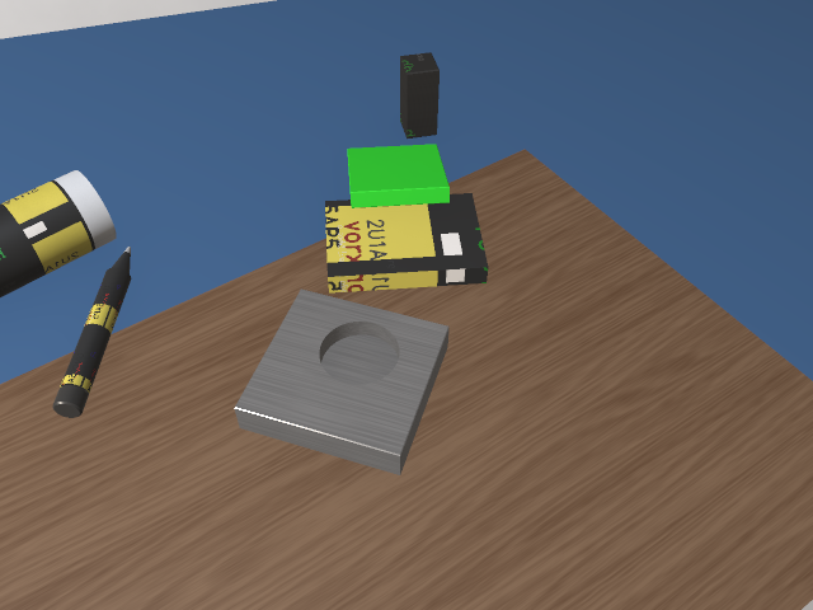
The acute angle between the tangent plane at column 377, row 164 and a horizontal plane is 14°.
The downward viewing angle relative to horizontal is 49°.
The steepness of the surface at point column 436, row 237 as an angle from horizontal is 0°.
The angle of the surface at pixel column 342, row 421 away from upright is 90°.
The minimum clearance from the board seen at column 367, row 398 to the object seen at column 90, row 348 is 8 cm.
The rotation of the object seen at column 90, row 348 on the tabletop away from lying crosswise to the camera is 88°.
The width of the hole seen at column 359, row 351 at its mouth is 4 cm.
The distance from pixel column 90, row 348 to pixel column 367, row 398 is 16 cm.
